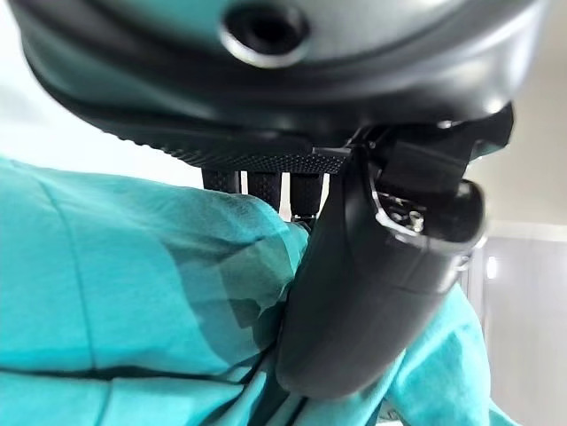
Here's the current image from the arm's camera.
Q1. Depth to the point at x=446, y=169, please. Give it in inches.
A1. 2.5 inches

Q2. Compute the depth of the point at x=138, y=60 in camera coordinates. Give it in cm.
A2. 4.9 centimeters

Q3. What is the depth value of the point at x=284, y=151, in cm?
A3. 7.0 centimeters

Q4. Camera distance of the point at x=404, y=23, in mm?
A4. 42 millimeters

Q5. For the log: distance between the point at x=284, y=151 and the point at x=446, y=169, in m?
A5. 0.039 meters

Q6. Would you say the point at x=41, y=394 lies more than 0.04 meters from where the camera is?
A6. Yep

